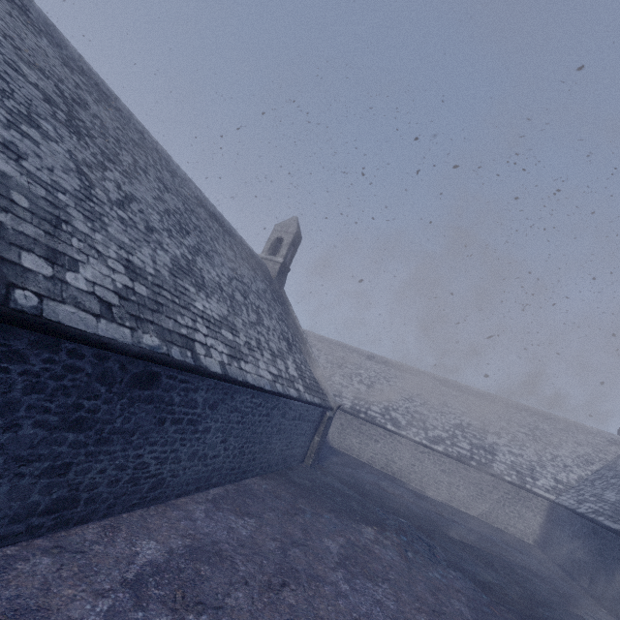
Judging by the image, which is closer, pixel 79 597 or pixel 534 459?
pixel 79 597

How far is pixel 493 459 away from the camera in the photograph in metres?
21.2

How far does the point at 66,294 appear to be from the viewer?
4.04 metres

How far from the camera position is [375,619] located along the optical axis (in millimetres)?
5680

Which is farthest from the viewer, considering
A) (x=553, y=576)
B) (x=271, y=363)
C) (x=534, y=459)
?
(x=534, y=459)

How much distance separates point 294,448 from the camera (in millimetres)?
13211

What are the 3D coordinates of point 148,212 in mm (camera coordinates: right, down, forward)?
(-3866, -2333, 7430)

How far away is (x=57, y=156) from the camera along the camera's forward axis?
527 centimetres

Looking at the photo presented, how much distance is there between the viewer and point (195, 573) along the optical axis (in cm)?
493

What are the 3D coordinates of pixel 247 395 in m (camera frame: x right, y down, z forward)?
(-1.71, 2.34, 8.47)

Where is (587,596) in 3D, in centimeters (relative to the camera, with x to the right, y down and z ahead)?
(1146, 1182, 1280)

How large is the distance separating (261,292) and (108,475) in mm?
9732

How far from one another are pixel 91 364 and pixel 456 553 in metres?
13.5

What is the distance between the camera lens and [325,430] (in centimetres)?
1557

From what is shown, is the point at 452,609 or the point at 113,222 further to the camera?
the point at 452,609

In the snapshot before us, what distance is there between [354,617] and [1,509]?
573 cm

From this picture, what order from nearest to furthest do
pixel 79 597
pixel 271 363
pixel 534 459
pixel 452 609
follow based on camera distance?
pixel 79 597
pixel 452 609
pixel 271 363
pixel 534 459

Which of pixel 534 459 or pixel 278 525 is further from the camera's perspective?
pixel 534 459

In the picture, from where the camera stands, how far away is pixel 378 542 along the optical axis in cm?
920

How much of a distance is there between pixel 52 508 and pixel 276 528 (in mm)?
4858

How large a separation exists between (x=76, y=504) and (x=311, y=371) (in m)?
11.7

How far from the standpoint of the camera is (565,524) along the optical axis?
17.2 meters

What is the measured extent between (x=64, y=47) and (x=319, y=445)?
16.7 m
